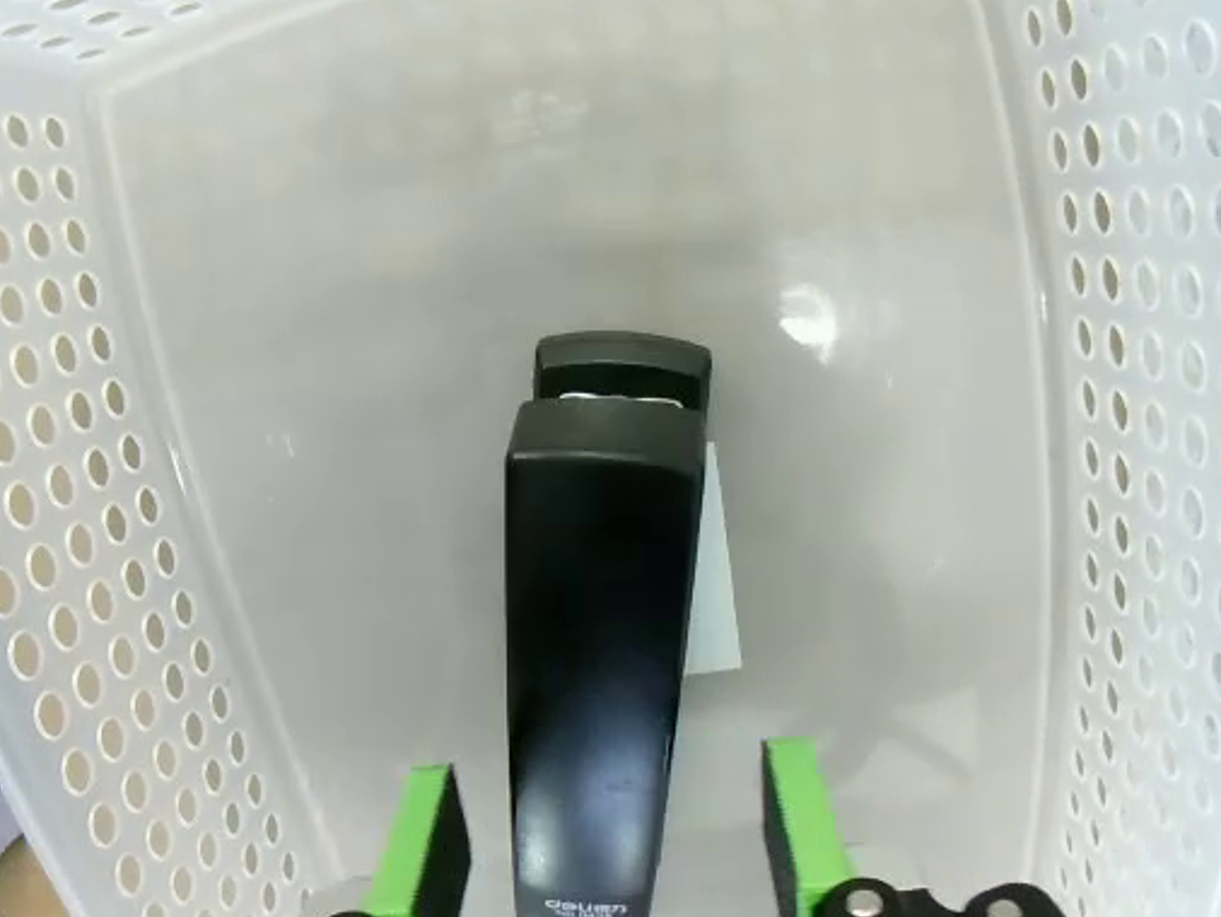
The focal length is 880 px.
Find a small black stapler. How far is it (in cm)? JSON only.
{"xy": [599, 664], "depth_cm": 13.8}
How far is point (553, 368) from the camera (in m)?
0.14
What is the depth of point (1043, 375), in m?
0.15
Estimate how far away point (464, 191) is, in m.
0.16
